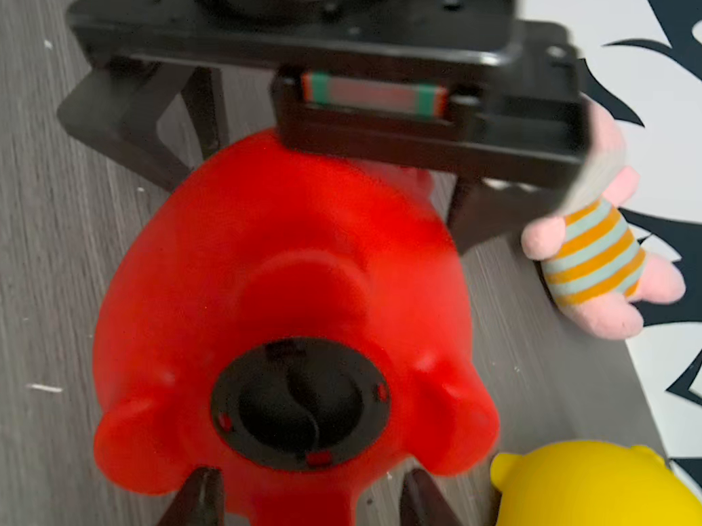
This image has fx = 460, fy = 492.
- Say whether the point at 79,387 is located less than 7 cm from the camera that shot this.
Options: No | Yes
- No
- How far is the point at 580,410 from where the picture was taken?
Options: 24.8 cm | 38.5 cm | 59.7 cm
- 38.5 cm
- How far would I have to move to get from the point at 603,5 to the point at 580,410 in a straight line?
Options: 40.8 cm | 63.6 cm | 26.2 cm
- 40.8 cm
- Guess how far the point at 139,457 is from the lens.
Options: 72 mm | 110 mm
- 110 mm
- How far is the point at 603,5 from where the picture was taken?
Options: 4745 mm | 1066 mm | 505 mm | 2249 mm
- 505 mm
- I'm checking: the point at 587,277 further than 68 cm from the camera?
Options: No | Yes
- No
